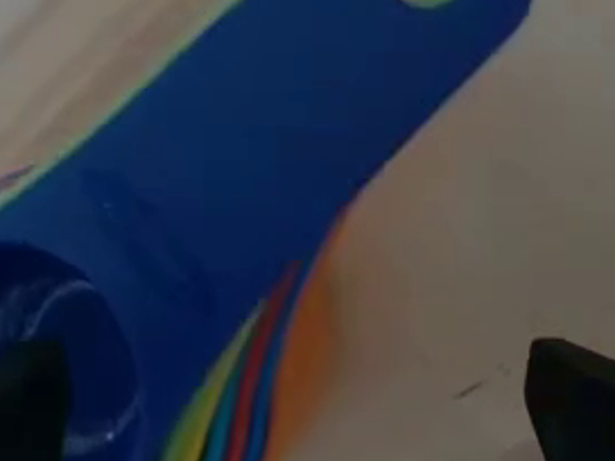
pixel (555, 1) distance from lens	6.2 inches
pixel (98, 3) distance from lens	7.4 inches
pixel (536, 398) distance from lens	4.3 inches
pixel (328, 369) distance from lens	7.1 inches
